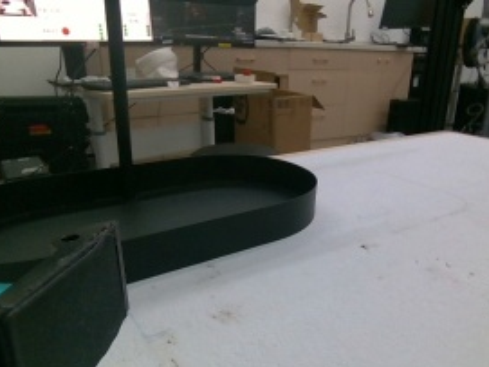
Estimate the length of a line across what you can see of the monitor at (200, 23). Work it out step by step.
Actual span ≈ 49.9 cm
Opposite edges: (152, 23), (255, 23)
Span in the image = 255 − 152 = 103 px
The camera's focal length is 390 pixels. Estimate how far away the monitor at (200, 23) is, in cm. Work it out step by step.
Depth = focal length × actual span / span in the image = 390 × 49.9 / 103 = 188.9 cm
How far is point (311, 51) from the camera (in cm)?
280.2
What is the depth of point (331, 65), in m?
2.944
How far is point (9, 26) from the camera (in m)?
1.330
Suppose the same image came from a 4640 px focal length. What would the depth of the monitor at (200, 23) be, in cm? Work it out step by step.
Depth = focal length × actual span / span in the image = 4640 × 49.9 / 103 = 2247.9 cm
